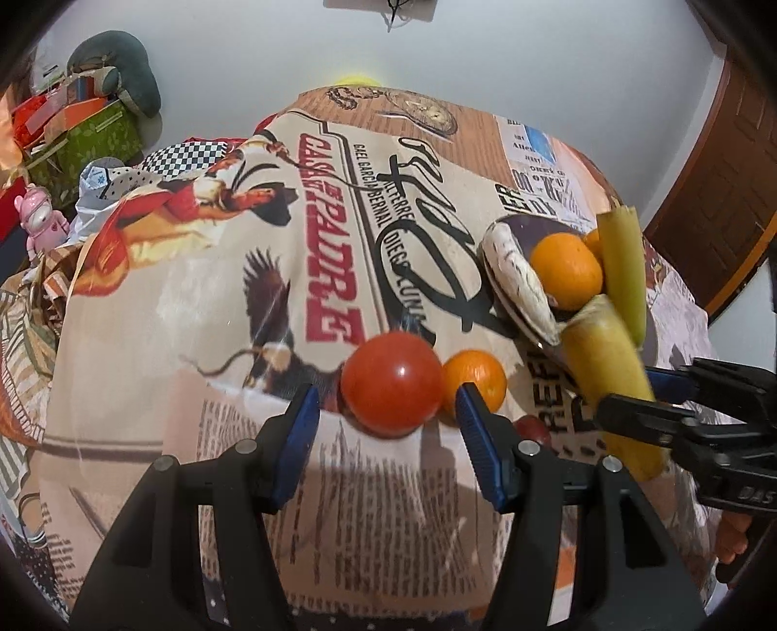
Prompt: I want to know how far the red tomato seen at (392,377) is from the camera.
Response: The z-distance from the camera to the red tomato seen at (392,377) is 12.1 centimetres.

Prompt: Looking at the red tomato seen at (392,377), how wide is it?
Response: In reality, the red tomato seen at (392,377) is 4.5 centimetres wide.

